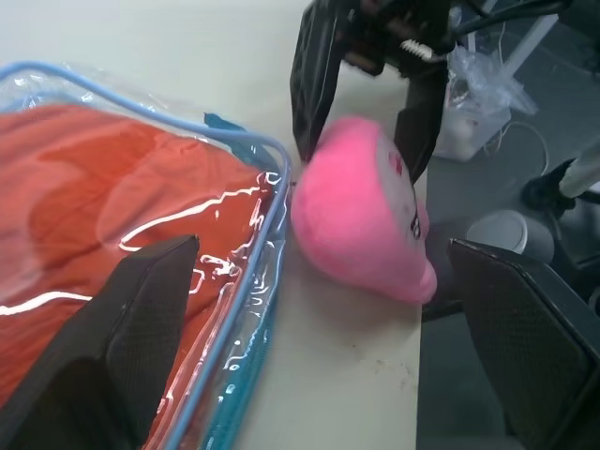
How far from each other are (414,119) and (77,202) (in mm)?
196

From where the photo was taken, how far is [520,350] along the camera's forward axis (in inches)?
2.71

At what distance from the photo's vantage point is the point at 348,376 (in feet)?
0.566

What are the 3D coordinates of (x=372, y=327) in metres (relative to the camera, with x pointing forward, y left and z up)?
(0.188, -0.038, -0.053)

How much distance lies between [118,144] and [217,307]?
4.38 inches

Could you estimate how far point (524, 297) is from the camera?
0.227ft

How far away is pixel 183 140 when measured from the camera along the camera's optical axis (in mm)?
217

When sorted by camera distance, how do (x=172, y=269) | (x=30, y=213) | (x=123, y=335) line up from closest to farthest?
(x=123, y=335) → (x=172, y=269) → (x=30, y=213)

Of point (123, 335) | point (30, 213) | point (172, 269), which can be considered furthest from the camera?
point (30, 213)

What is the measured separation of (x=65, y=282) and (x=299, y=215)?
105 mm

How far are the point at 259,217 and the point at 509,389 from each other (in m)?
0.147

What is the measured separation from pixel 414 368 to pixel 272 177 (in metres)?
0.130

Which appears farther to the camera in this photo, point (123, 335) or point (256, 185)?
point (256, 185)

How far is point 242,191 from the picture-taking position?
0.202 metres

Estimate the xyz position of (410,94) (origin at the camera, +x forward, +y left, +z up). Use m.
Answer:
(0.235, -0.072, 0.085)

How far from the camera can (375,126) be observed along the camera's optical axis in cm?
18.7

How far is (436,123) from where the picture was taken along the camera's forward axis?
0.738 feet

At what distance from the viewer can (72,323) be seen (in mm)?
60

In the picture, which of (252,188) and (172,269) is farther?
(252,188)

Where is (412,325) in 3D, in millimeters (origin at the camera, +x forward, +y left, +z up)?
(194, -60, -54)

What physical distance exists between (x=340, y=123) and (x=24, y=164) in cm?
16.1

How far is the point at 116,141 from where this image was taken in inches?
8.12
